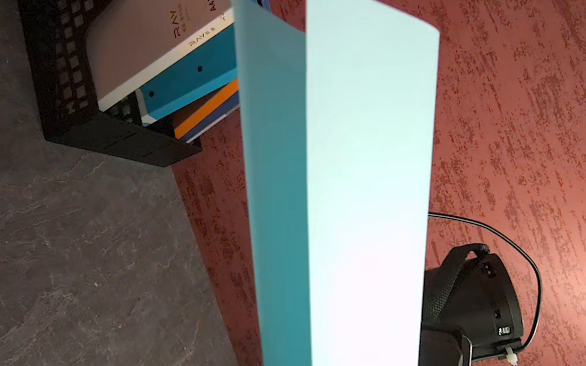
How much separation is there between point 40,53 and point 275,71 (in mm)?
616

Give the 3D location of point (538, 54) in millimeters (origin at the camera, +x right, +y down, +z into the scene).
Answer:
(442, -215, 674)

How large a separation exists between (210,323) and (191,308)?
5.9cm

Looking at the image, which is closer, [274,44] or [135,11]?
[274,44]

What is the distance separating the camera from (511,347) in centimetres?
25.8

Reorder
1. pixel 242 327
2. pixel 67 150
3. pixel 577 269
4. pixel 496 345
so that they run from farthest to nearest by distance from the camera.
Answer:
pixel 242 327
pixel 577 269
pixel 67 150
pixel 496 345

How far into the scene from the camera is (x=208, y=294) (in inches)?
30.65

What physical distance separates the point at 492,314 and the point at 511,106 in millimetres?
552

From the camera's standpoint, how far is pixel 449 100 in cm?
71.6

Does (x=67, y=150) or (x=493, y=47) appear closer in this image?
(x=67, y=150)

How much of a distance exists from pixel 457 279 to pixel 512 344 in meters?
0.054

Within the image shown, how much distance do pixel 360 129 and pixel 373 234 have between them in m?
0.022

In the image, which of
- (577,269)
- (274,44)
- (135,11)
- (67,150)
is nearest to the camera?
(274,44)

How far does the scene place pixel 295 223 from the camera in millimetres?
81

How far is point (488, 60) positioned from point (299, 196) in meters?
0.745

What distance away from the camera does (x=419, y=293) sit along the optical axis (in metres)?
0.096

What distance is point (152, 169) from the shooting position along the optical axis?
748mm

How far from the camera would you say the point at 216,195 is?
2.768 ft

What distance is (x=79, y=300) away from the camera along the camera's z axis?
20.05 inches

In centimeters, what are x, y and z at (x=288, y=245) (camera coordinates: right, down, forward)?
(-0.1, 1.3, 8.4)

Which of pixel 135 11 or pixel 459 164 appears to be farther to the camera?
pixel 459 164

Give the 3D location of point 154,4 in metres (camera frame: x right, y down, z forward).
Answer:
(-0.171, -0.208, 0.505)

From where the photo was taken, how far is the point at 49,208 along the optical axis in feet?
1.695
